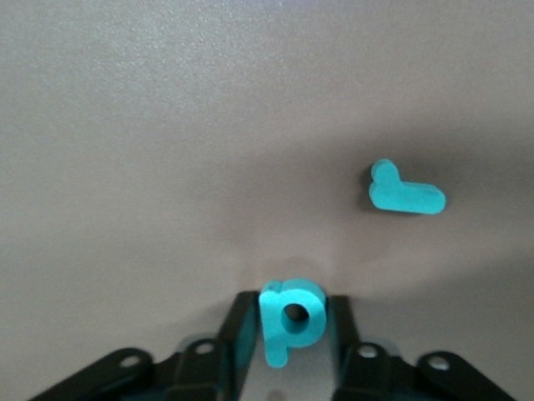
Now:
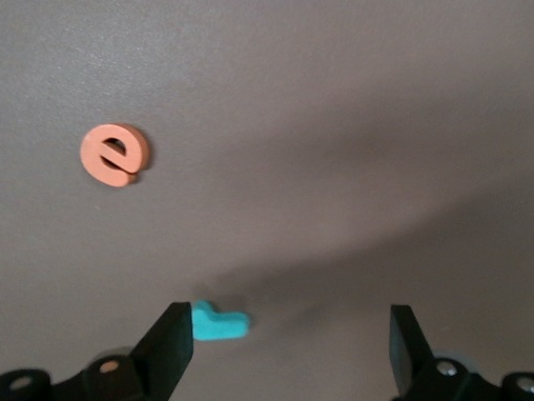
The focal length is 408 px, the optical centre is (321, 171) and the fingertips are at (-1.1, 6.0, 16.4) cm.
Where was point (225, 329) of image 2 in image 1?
[415, 199]
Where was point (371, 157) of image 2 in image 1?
out of view
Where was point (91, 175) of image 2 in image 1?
out of view
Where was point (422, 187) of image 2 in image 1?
out of view
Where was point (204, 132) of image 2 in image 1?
out of view
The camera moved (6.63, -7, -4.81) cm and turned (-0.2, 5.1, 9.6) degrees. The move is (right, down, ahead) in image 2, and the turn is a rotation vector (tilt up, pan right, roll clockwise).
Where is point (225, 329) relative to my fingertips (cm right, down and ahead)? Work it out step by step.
Match in image 1: (415, 199)
Lens distortion: small
Without the rotation = (415, 199) rotated by (0.2, -5.1, -9.6) degrees = (381, 184)
Disparity in x = 381 - 225 = 156 px
Pixels from centre = 381 - 321 = 60 px
Depth = (focal length · move right - pixels from centre · move ahead) / disparity = (408 · 6.63 - 60 · (-4.81)) / 156 = (2705.04 - (-288.6)) / 156 = 2993.64 / 156 = 19.2 cm
Right of the camera = (x - centre x) · depth / focal length = (225 - 321) · 19.2 / 408 = -4.5 cm
Down from the camera = (y - centre y) · depth / focal length = (329 - 171) · 19.2 / 408 = 7.4 cm
Offset = (right, down, depth) - fingertips = (-4.5, 7.4, 19.2) - (-1.1, 6.0, 16.4) = (-3.4, 1.4, 2.8) cm
Would closing now pinch that exact spot? no
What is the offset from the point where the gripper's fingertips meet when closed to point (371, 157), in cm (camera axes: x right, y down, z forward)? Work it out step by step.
Match in image 1: out of view, so can't triangulate
Estimated depth ≈ 18.9 cm
Right of the camera = (x - centre x) · depth / focal length = (371 - 321) · 18.9 / 408 = 2.3 cm
Down from the camera = (y - centre y) · depth / focal length = (157 - 171) · 18.9 / 408 = -0.6 cm
Offset = (right, down, depth) - fingertips = (2.3, -0.6, 18.9) - (-1.1, 6.0, 16.4) = (3.4, -6.6, 2.5) cm
Would closing now pinch that exact spot? no
